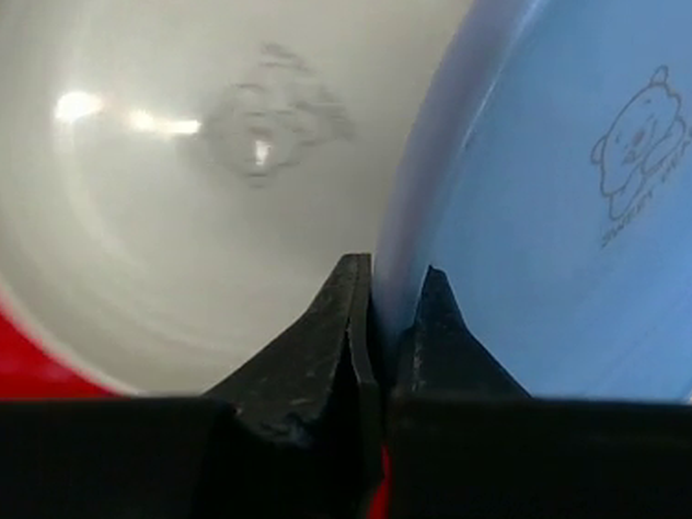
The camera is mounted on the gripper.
Question: Report the depth value at the spot at [243, 212]. Report lengths in inches. Leave out the unit.
Answer: 10.5

Question: Okay, how far behind the spot at [15, 457] does the spot at [251, 225] sit? Report lengths in inches. Leave out the unit.
Answer: 9.1

Question: How far off is the cream plate near [188, 81] from whoever took this picture? Report lengths in inches. Leave out the unit.
Answer: 10.0

Question: What's the 3D distance the spot at [304, 276] to the cream plate near [188, 81]? Report lengths in inches. Leave out the unit.
Answer: 3.2

Question: I want to know how far the spot at [304, 276] is from the camera. Report lengths in inches. Leave out the unit.
Answer: 10.7

Question: Can you estimate how far the spot at [251, 225] is from the spot at [232, 164]? Report lengths in inches. Leave out the unit.
Answer: 0.9

Question: Find the distance between the spot at [15, 457] and the spot at [243, 212]. Report lengths in inches. Leave out the unit.
Answer: 9.2

